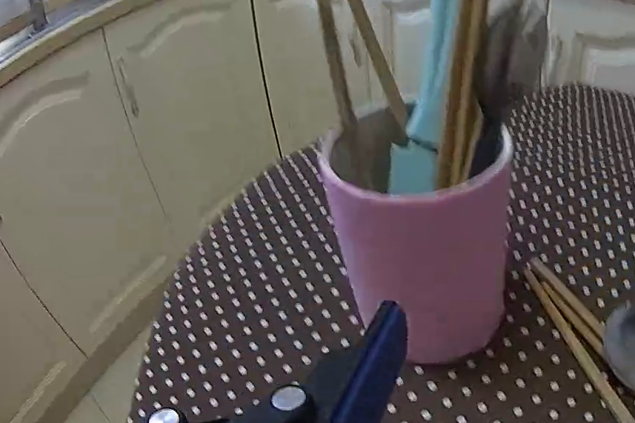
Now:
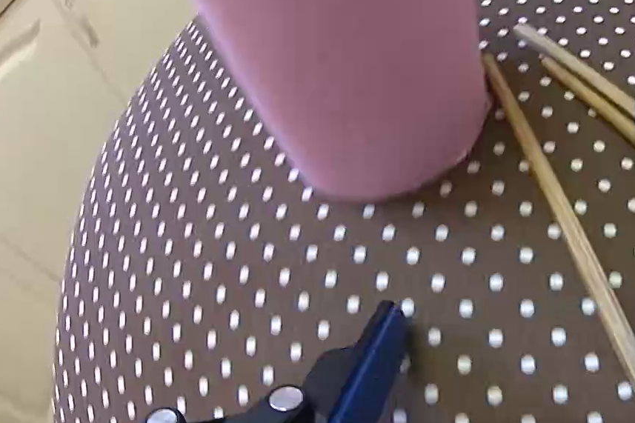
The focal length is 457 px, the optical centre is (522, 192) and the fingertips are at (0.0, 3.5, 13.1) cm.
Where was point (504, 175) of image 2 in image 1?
[509, 361]
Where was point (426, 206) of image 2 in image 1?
[457, 373]
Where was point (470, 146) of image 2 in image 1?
[489, 338]
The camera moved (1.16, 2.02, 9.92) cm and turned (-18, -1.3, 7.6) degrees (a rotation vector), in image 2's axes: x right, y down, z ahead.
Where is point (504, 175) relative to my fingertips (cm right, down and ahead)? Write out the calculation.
Same point in image 1: (509, 361)
Lens distortion: too large to triangulate
Depth ≈ 15.9 cm
Right of the camera = (x - centre x) × depth / focal length = (504 - 522) × 15.9 / 457 = -0.6 cm
Down from the camera = (y - centre y) × depth / focal length = (175 - 192) × 15.9 / 457 = -0.6 cm
From the fingertips = (right, down, depth) - fingertips = (-0.6, -0.6, 15.9) - (0.0, 3.5, 13.1) = (-0.6, -4.1, 2.8) cm
Would closing now pinch that exact spot? no
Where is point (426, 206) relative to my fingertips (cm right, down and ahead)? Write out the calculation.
Same point in image 1: (457, 373)
Lens distortion: small
Without the rotation = (457, 373) rotated by (18, 1.3, -7.6) degrees = (485, 227)
Disparity in x = 485 - 426 = 59 px
Pixels from centre = 485 - 522 = -37 px
Depth = (focal length × move right - pixels from centre × move ahead) / disparity = (457 × 1.16 - (-37) × 9.92) / 59 = (530.12 - (-367.04)) / 59 = 897.16 / 59 = 15.2 cm
Right of the camera = (x - centre x) × depth / focal length = (426 - 522) × 15.2 / 457 = -3.2 cm
Down from the camera = (y - centre y) × depth / focal length = (206 - 192) × 15.2 / 457 = 0.5 cm
From the fingertips = (right, down, depth) - fingertips = (-3.2, 0.5, 15.2) - (0.0, 3.5, 13.1) = (-3.2, -3.0, 2.1) cm
Would closing now pinch that exact spot? no
